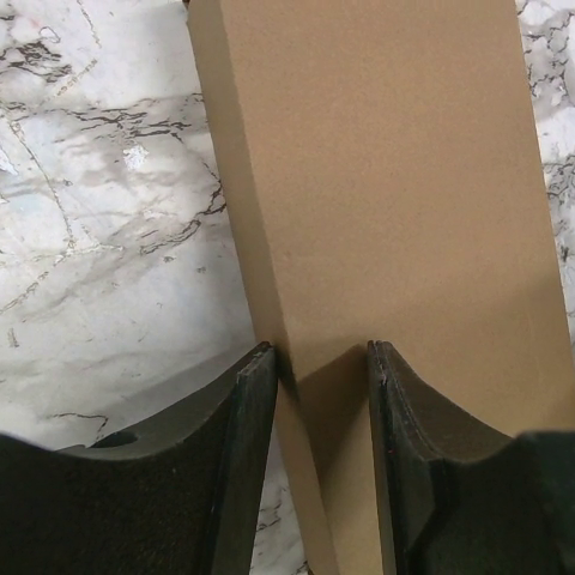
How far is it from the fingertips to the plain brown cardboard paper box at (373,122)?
Approximately 7.4 centimetres.
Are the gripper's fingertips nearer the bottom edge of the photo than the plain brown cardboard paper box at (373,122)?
Yes.
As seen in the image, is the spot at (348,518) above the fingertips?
No.
